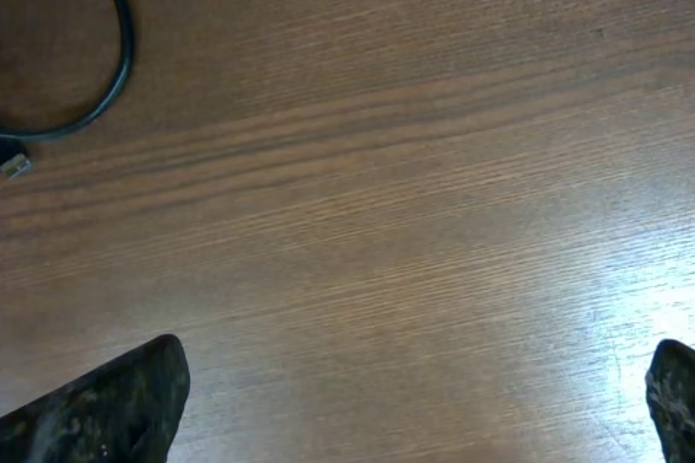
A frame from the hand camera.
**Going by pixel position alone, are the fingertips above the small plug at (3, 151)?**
no

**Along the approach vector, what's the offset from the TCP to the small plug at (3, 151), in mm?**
160

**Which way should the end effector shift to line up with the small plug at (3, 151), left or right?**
left

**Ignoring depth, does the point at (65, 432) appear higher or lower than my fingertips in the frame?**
lower

